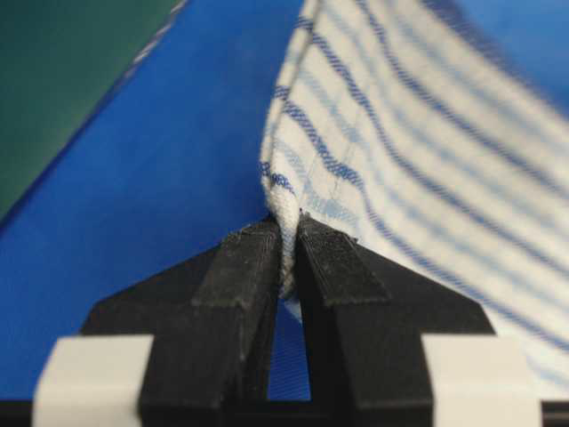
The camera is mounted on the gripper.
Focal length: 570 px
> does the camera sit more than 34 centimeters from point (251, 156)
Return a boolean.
false
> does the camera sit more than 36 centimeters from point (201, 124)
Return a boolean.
false
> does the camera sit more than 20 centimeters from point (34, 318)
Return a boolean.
true
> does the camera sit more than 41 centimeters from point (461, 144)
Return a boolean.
false
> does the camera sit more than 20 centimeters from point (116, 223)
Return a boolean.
true
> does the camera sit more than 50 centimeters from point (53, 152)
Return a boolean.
false
